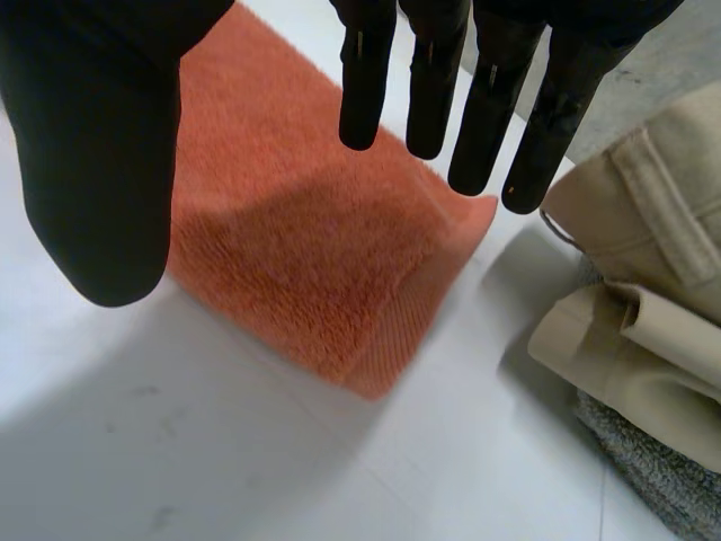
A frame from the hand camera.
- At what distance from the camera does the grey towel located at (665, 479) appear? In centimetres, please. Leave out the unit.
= 18.2
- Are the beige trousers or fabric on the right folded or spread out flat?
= folded
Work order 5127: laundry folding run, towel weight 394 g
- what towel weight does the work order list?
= 394 g
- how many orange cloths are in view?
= just one
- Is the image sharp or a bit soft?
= It's a bit soft, with slight blur across the scene.
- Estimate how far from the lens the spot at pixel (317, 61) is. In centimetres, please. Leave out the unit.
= 34.0
